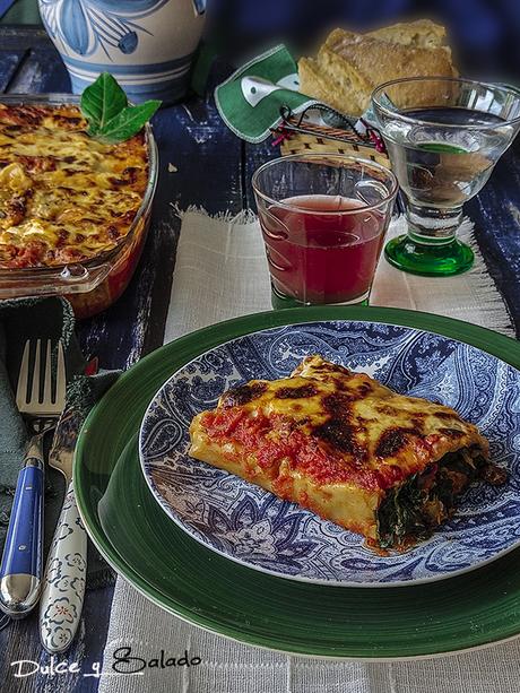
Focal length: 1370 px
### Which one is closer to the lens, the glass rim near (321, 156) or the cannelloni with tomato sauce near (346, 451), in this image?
The cannelloni with tomato sauce, I think.

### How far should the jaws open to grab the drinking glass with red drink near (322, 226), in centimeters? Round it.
That'd be about 8 centimeters.

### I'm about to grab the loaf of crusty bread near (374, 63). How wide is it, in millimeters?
About 66 millimeters.

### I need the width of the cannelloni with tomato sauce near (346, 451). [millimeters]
I'd say 71 millimeters.

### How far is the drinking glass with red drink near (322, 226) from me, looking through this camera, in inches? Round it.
Somewhere near 33 inches.

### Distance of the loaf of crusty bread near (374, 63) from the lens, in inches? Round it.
Estimated at 43 inches.

